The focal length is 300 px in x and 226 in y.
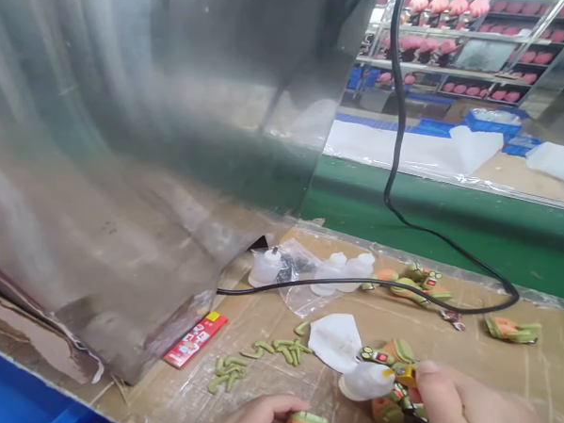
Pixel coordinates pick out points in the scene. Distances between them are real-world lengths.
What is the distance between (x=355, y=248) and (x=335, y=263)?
5.70 inches

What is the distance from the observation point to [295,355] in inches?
12.38

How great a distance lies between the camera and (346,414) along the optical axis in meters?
0.273

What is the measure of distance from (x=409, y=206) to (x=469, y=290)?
274 millimetres

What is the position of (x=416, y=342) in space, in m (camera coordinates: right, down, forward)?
(0.166, 0.216, 0.363)

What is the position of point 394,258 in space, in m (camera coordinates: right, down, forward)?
(0.182, 0.105, 0.497)

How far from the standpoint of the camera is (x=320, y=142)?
1.430 feet

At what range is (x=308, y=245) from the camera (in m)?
0.494

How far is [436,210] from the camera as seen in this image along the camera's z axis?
678 millimetres

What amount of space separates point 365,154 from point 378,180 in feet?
0.593

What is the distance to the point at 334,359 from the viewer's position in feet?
1.041

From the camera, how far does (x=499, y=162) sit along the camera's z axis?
1.027 metres

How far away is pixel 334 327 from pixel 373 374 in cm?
10.5

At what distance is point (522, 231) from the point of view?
64.6cm

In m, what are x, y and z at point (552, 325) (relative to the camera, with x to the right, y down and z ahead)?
(0.375, 0.212, 0.429)

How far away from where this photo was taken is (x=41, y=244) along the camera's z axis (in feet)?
0.821
